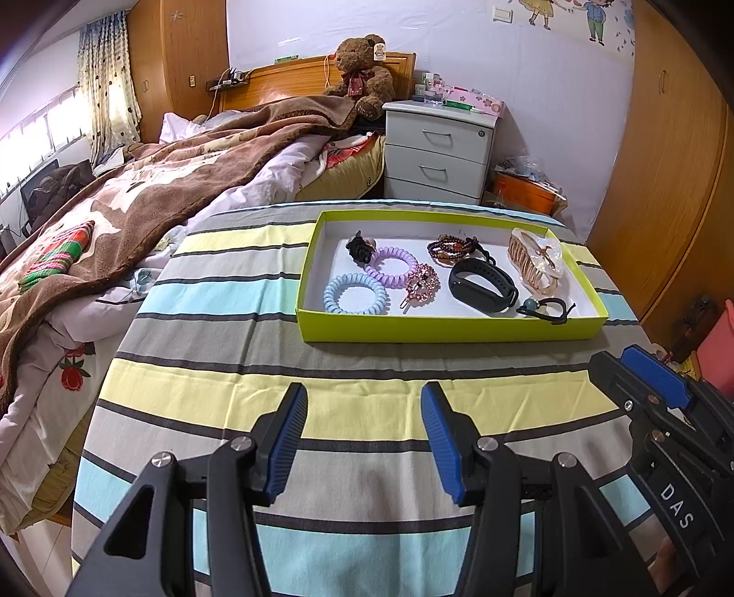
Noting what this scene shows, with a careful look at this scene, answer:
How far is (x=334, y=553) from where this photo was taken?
0.376 feet

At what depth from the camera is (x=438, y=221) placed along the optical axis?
29.2 centimetres

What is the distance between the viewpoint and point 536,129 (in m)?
0.907

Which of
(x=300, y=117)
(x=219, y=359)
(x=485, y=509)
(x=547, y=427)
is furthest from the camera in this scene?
(x=300, y=117)

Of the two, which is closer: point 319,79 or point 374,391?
point 374,391

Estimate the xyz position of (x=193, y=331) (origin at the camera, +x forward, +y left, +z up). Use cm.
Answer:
(21.6, 14.9, -1.4)

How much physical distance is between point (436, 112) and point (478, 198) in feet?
1.133

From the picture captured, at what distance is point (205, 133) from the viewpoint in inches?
39.95

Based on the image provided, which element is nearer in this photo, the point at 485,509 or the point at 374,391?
the point at 485,509

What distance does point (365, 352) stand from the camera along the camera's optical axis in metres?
0.206

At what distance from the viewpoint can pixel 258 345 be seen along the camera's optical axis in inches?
8.19

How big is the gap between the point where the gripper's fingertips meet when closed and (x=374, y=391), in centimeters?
5.7

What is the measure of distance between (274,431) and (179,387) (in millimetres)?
150

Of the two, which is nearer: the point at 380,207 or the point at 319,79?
the point at 380,207

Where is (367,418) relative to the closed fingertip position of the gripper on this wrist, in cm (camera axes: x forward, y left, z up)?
(4.2, -0.3, -3.1)

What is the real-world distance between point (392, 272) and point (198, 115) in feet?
6.958

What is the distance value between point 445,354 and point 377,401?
6.4 centimetres

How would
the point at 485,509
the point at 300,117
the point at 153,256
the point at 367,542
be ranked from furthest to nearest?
the point at 300,117, the point at 153,256, the point at 367,542, the point at 485,509

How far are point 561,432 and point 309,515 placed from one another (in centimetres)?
17.9

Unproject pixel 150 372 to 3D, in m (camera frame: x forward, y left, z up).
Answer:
(0.186, 0.179, -0.048)

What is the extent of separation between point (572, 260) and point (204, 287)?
0.392 meters

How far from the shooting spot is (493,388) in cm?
18.4

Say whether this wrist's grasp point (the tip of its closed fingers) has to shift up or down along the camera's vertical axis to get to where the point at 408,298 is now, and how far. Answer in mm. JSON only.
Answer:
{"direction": "up", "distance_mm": 50}

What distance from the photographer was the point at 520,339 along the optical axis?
208mm

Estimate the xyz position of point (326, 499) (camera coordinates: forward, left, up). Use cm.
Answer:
(13.7, 2.1, -10.5)

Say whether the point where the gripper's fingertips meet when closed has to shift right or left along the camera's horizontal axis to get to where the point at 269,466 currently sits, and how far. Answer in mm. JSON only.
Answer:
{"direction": "left", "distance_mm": 27}

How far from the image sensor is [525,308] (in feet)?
0.713
